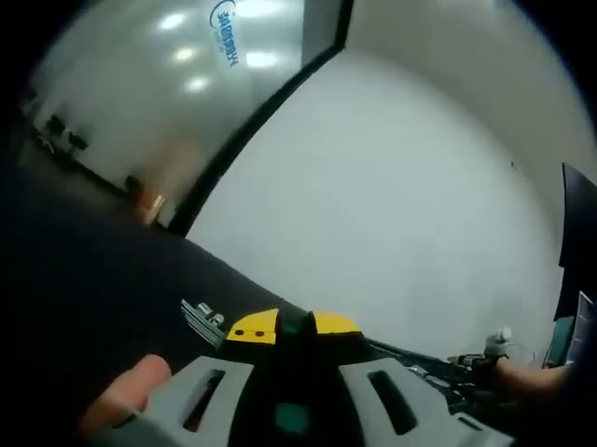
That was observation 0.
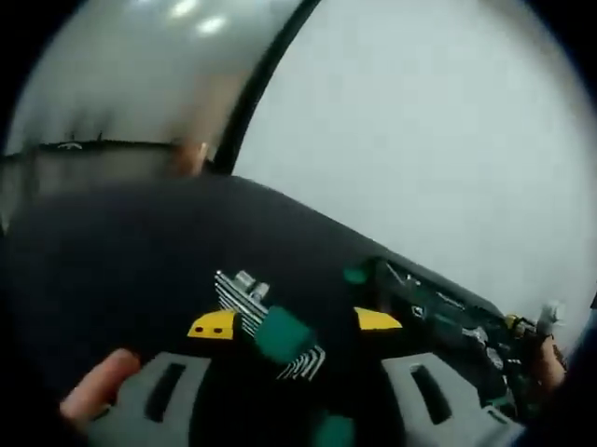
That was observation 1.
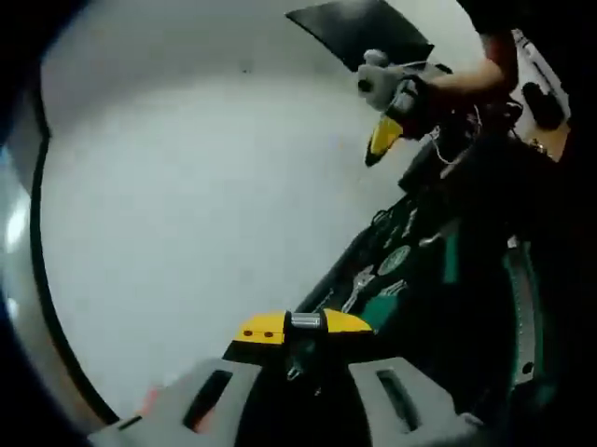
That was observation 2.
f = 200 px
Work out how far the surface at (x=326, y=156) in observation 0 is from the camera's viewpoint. 0.744 m
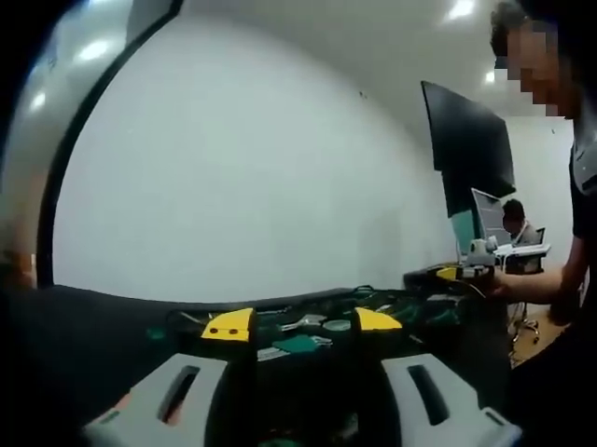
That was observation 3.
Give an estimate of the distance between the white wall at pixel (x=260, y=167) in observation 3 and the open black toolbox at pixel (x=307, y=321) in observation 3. 0.598 m
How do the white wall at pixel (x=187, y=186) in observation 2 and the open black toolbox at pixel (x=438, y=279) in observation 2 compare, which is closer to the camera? the open black toolbox
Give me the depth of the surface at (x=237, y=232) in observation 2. 0.628 m
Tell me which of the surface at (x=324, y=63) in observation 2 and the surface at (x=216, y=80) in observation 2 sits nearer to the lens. the surface at (x=216, y=80) in observation 2
